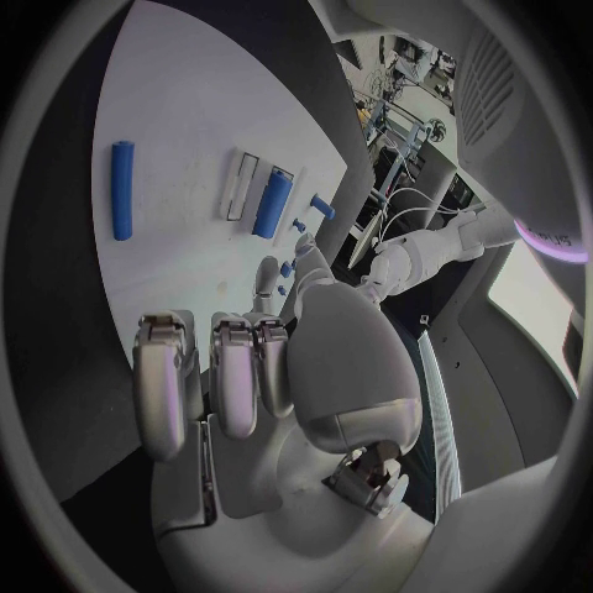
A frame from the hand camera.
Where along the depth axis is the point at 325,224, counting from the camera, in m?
about 0.412 m
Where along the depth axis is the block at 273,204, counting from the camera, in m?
about 0.164 m
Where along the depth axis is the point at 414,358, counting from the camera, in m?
about 2.127 m
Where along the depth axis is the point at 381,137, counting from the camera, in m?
about 1.134 m
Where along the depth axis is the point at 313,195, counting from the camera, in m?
about 0.265 m
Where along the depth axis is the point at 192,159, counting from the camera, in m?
about 0.097 m
